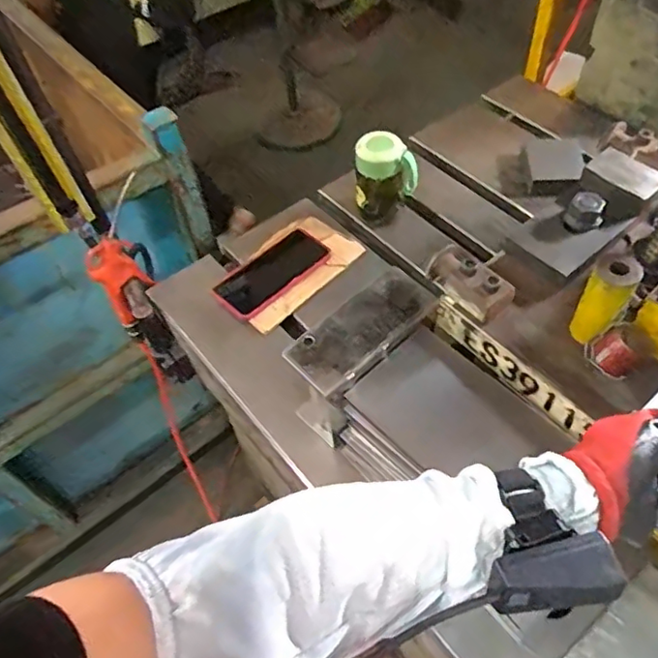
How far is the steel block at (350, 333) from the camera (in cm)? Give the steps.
Opposite edges: (305, 379), (417, 283)
Actual span ≈ 15.4 cm
Apparent span = √((417 - 305)² + (379 - 283)²) = 148 px
Focal length ≈ 580 px
Depth = focal length · actual span / apparent span = 580 · 15.4 / 148 = 60.4 cm
